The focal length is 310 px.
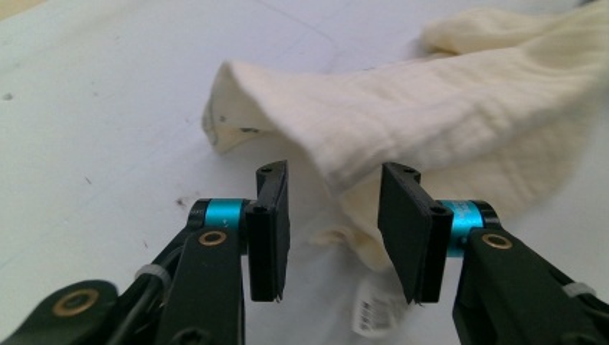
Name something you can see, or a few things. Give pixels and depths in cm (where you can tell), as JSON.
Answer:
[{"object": "cloth", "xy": [431, 122]}, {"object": "white tag", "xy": [377, 308], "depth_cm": 14.2}]

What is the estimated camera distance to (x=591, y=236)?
16.1 centimetres

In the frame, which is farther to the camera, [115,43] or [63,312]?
[115,43]

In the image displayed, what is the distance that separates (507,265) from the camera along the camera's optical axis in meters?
0.062

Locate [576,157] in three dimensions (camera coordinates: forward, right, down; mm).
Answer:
(185, 163, -9)

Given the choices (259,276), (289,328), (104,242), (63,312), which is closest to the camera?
(63,312)

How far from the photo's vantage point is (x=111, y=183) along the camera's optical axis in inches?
6.94

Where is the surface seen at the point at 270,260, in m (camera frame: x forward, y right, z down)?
(0.076, -0.008, 0.022)

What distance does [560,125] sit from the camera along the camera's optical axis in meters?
0.172

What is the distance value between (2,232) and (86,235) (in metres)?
0.044

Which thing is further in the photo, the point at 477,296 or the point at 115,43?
the point at 115,43

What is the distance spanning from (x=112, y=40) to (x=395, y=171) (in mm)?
253

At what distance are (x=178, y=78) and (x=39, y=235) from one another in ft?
0.413

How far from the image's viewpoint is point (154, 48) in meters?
0.238

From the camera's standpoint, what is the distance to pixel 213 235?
0.071 metres

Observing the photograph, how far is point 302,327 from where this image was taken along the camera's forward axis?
0.138 metres

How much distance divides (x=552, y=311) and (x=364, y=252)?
10.4 cm

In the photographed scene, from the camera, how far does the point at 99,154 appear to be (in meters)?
0.186
